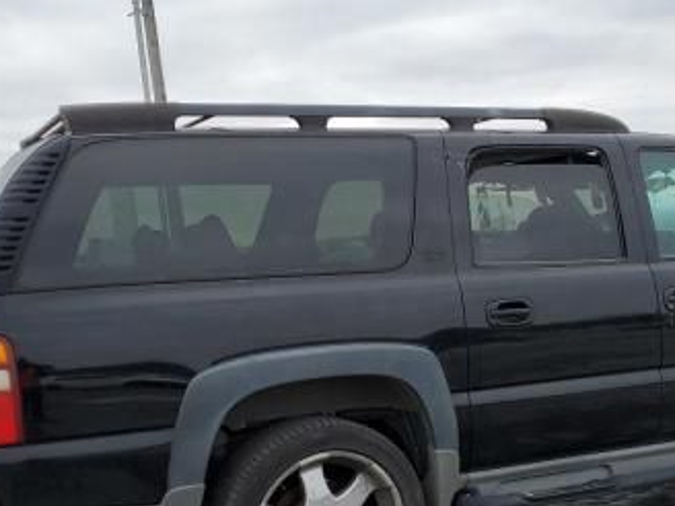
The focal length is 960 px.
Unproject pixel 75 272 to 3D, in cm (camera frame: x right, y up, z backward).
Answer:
(-84, -7, -320)

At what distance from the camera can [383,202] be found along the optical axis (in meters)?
3.67

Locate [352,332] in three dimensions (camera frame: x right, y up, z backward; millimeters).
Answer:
(56, -281, -3405)

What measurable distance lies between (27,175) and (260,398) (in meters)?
1.05

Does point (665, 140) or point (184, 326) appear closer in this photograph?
point (184, 326)

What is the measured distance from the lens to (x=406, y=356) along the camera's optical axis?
345 centimetres

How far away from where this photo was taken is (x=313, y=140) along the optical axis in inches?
144

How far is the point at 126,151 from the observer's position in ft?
11.1

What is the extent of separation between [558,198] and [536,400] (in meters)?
0.87

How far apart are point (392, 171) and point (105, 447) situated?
4.77 feet

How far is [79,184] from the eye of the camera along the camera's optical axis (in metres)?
3.29

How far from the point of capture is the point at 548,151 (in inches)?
157

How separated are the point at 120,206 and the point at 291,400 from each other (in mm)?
876

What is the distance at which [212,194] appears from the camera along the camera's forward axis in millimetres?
3483

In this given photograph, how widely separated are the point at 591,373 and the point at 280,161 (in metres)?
1.47

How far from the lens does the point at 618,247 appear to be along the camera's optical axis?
3962 millimetres

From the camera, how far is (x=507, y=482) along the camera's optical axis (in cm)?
369

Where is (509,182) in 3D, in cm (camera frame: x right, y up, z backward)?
(70, 29, -389)

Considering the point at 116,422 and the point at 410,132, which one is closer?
the point at 116,422

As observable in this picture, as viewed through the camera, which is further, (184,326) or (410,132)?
(410,132)

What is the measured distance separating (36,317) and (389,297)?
3.91 feet
